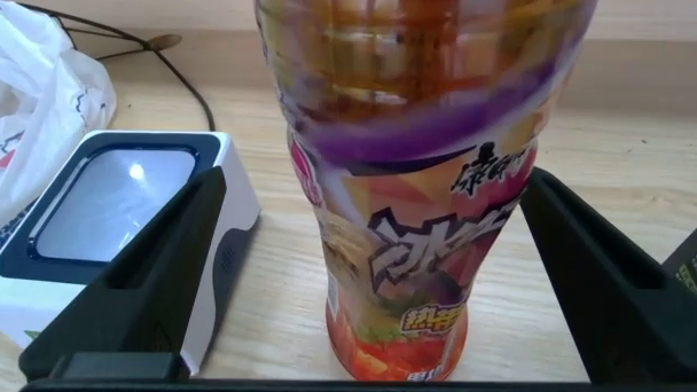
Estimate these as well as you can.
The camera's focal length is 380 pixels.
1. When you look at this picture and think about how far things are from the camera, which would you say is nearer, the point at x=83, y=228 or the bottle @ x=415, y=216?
bottle @ x=415, y=216
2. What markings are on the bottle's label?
It has large Chinese characters on a colourful background.
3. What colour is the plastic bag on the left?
Mostly white
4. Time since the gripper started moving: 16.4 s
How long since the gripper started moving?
16.4 s
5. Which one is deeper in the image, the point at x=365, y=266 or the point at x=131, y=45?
point at x=131, y=45
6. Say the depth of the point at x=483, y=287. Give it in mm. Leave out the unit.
214
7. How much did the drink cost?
Can't tell from the photo
